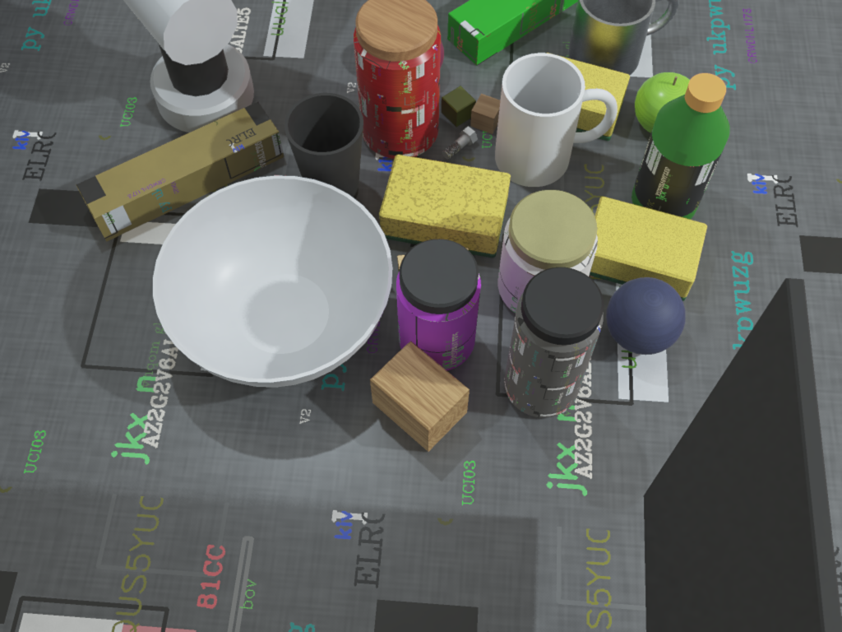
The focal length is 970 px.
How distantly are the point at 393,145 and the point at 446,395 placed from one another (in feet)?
0.888

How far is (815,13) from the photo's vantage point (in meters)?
1.029

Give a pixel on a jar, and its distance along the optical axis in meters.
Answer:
(439, 300), 0.732 meters

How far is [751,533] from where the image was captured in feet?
1.477

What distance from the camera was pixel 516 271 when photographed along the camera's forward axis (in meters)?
0.798

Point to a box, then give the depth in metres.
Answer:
[181,170], 0.886 metres

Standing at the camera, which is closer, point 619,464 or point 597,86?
point 619,464

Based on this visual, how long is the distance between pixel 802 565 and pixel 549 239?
1.405ft

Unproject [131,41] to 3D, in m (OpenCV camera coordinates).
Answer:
(-0.301, -0.286, 1.012)

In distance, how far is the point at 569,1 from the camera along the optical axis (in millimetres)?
1025

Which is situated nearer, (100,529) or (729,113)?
(100,529)

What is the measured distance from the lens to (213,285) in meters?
0.855

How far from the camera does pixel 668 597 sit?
60.3cm

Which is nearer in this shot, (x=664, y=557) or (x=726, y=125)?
(x=664, y=557)

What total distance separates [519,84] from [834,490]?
1.451 feet

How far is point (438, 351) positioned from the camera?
0.793m

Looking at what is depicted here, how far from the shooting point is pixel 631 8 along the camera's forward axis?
3.208 feet

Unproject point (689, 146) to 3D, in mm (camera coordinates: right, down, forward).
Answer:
(222, -141, 804)

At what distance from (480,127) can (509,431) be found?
317 millimetres
